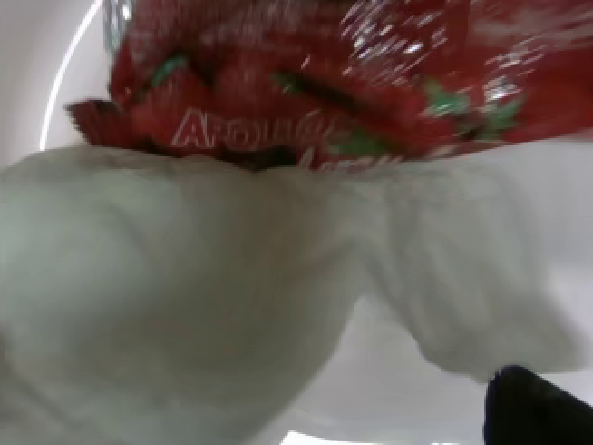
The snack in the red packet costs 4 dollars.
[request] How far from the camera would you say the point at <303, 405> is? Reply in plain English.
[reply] I'd say 6.1 inches.
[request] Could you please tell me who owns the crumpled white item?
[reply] I'm sorry, but the photo can't show who owns it.
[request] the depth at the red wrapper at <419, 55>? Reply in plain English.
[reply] About 4.2 inches from the camera.
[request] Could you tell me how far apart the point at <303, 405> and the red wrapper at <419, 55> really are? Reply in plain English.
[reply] approx 3.6 inches
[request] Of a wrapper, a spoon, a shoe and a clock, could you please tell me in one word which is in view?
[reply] Wrapper
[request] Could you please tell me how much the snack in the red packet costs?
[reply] It costs 4 dollars.
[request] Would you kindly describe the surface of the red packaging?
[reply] It is shiny and crinkled, with pale lettering and some green printed details.
